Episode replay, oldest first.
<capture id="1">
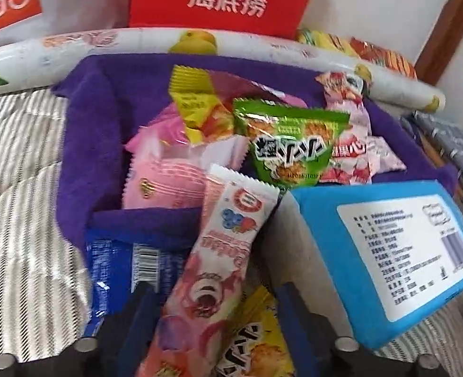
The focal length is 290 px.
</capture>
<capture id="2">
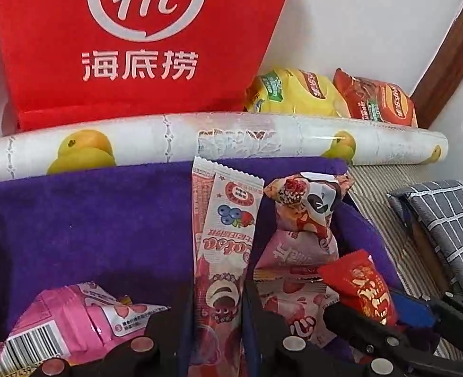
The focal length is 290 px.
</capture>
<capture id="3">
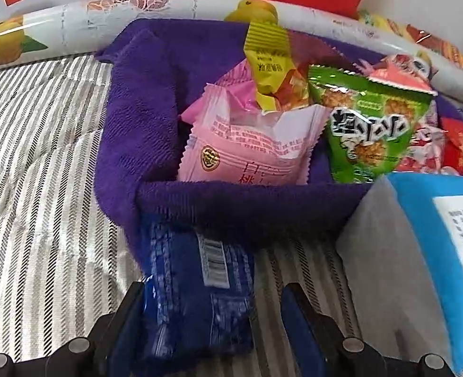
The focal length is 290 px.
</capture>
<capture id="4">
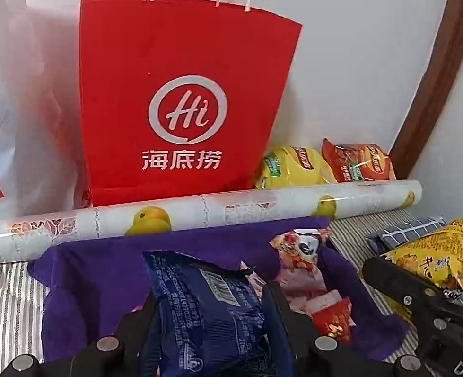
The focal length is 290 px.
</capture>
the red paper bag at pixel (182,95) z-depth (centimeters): 29
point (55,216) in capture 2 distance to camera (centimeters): 19
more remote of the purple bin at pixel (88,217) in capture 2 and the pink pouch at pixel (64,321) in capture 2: purple bin
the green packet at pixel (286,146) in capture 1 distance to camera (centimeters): 18
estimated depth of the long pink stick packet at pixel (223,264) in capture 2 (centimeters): 11
